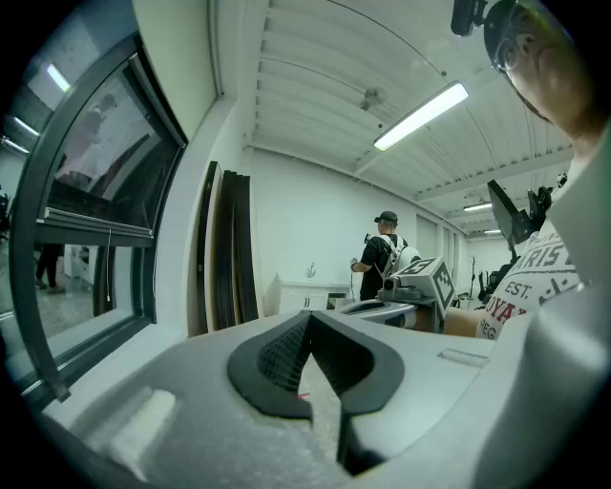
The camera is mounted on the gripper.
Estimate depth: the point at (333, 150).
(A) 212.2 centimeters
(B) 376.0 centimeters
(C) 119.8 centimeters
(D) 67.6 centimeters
A
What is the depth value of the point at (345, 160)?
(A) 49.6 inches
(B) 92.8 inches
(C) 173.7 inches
B
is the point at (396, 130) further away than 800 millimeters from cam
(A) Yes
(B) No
A
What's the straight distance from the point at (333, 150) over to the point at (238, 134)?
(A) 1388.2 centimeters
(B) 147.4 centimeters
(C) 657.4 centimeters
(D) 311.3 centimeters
B
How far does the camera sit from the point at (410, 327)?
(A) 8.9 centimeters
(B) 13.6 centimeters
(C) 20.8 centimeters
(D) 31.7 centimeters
B
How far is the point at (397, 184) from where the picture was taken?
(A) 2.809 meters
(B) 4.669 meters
A
